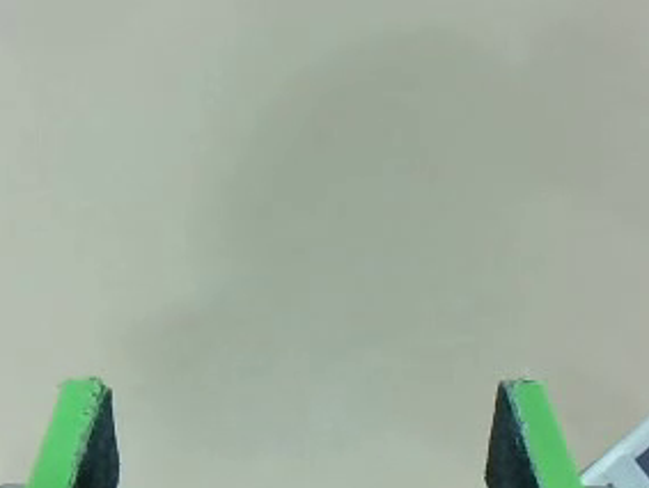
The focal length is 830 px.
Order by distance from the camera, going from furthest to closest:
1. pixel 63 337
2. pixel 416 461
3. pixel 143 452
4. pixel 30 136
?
pixel 416 461 → pixel 143 452 → pixel 63 337 → pixel 30 136

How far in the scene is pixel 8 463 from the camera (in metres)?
0.29

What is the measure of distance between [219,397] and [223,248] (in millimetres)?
57

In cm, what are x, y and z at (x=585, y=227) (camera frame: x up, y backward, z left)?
(0.6, -29.2, -9.5)

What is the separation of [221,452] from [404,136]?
5.25 inches

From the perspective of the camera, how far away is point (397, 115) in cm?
26.6

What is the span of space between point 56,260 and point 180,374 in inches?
2.34

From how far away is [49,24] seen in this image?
238 mm

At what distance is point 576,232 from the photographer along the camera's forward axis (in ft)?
0.96

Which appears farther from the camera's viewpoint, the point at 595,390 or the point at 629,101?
the point at 595,390

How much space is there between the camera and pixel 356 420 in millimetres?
303

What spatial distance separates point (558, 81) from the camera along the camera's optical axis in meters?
0.27

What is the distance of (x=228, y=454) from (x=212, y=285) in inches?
2.72

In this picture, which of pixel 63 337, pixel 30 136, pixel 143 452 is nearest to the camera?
pixel 30 136

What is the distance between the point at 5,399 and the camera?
0.28 m

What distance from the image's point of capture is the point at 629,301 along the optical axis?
0.31m

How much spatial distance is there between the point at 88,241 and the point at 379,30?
0.12m

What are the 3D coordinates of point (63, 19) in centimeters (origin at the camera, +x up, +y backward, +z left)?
(6.9, -23.8, 8.0)

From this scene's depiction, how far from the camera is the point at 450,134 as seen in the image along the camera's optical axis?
0.890ft

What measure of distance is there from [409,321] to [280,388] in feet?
0.17

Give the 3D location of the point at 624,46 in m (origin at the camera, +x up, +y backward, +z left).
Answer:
(0.068, -0.271, -0.105)

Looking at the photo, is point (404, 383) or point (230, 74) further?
point (404, 383)

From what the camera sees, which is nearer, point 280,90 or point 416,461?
point 280,90
